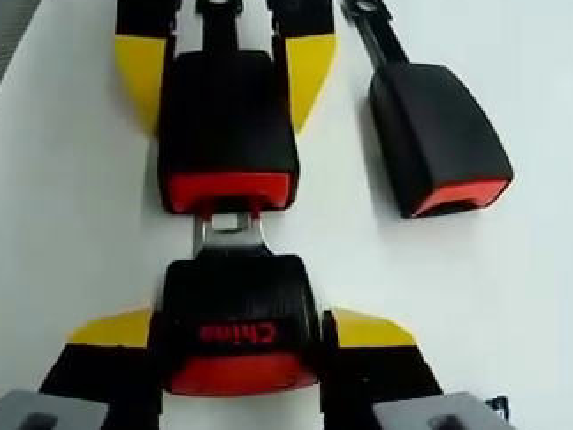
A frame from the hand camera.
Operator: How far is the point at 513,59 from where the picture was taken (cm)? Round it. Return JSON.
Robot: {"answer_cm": 23}
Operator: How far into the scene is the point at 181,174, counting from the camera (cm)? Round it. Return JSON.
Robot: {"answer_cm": 12}
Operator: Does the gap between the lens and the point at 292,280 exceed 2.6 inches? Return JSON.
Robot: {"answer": true}
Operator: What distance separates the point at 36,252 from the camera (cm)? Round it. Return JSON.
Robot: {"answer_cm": 13}
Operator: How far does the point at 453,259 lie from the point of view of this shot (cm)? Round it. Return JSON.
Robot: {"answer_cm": 16}
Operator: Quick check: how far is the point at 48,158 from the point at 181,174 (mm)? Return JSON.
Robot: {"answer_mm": 76}
